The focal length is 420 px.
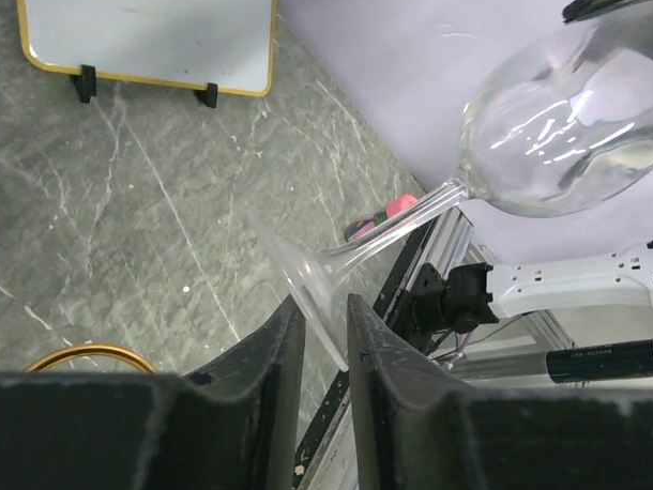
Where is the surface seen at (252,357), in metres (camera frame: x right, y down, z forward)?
(-0.015, 0.024, 0.087)

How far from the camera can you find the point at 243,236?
539 millimetres

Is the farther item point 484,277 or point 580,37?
point 484,277

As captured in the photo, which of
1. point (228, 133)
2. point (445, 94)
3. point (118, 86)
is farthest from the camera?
point (445, 94)

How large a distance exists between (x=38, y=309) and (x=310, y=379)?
308 mm

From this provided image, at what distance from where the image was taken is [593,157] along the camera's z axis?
0.143 metres

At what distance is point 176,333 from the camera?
0.449m

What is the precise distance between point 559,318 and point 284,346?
1090mm

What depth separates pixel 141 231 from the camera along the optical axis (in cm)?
46.2

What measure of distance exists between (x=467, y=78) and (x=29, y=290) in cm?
67.7

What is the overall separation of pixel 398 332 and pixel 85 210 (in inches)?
17.65

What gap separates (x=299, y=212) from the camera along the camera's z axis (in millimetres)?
609

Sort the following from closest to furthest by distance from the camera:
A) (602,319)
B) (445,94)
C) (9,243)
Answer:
1. (9,243)
2. (445,94)
3. (602,319)

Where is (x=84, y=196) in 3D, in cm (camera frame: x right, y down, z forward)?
(-25.3, -5.1, 43.6)

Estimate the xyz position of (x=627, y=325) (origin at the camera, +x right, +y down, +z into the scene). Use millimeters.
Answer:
(671, 180, 917)

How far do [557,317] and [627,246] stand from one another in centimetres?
30.6

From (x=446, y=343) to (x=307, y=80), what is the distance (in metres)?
0.511

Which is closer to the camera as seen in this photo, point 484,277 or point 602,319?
point 484,277

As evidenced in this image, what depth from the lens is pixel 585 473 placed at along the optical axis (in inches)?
1.15

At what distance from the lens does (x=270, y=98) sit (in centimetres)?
64.6

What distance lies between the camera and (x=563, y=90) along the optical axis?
0.457 feet

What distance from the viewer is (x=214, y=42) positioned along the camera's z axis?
0.538 metres

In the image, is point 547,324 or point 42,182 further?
point 547,324
